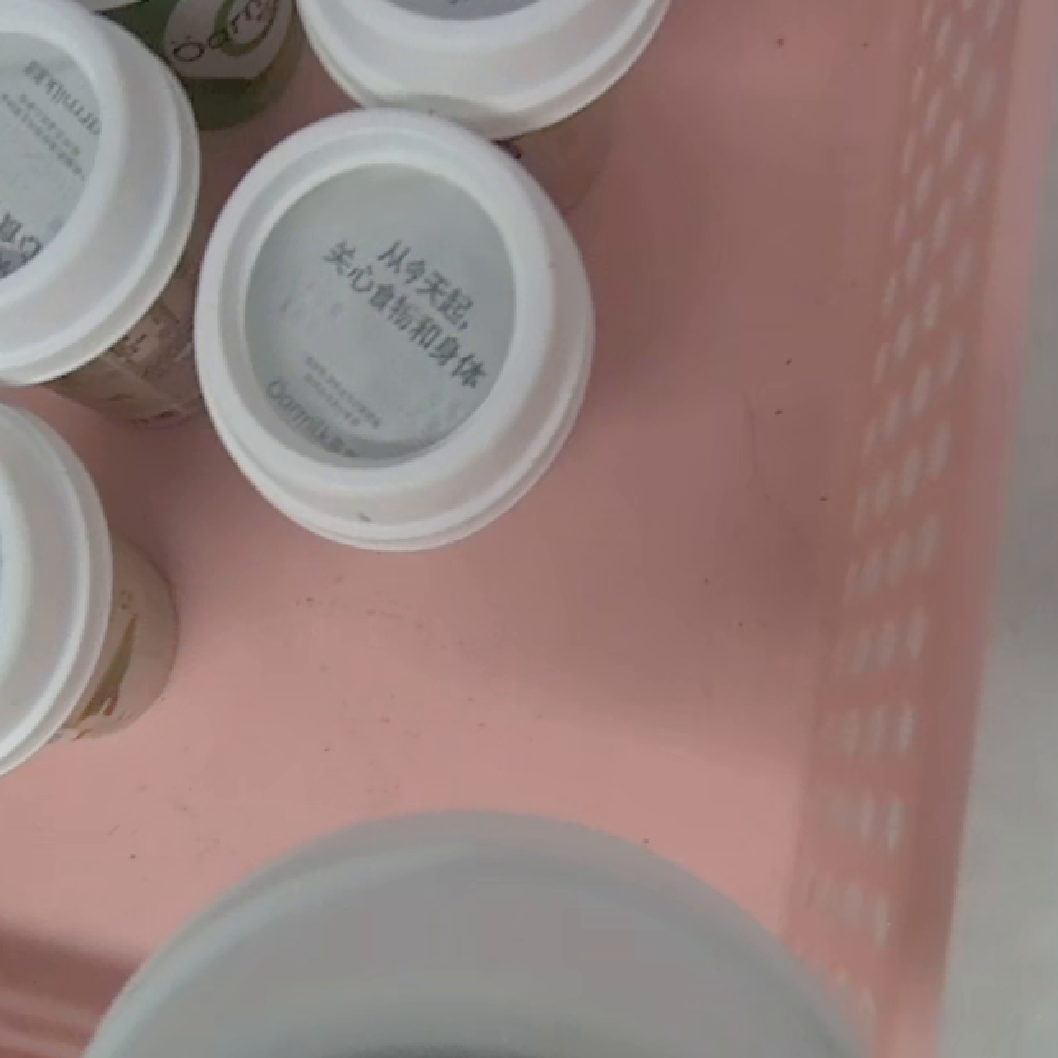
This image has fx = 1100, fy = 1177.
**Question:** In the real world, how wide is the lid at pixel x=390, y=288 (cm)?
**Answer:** approximately 7.0cm

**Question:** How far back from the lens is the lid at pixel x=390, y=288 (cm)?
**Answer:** approximately 19.5cm

